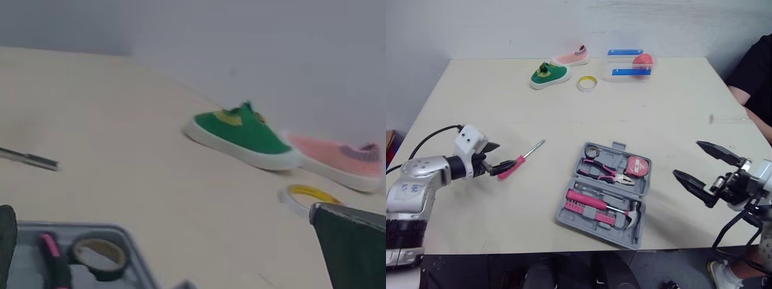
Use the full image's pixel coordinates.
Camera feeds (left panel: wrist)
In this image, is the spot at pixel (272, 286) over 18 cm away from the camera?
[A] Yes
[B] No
A
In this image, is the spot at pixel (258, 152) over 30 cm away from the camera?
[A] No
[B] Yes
B
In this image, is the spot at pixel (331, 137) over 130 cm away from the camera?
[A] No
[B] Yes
A
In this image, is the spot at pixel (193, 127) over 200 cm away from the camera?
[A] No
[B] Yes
A
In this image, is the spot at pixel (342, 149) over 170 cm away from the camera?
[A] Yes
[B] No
B
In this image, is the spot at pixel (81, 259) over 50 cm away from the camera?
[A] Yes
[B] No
B
